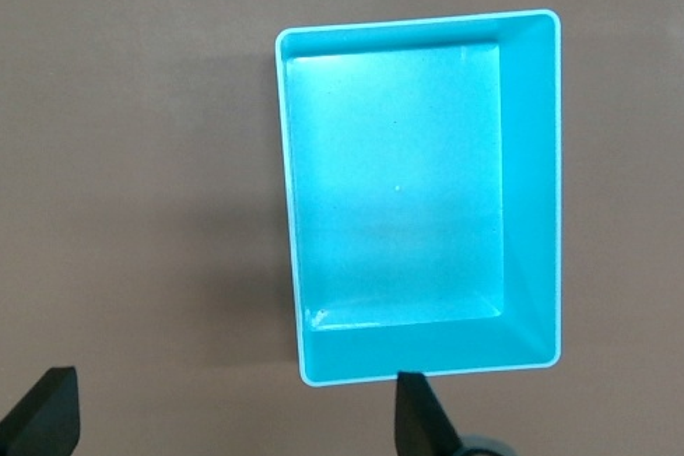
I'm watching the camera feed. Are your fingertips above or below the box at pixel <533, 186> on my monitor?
Below.

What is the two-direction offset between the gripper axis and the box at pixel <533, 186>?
Right 0.255 m / up 0.021 m.

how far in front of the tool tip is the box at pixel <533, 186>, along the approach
0.345 m.

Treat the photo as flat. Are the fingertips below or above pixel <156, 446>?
Above.

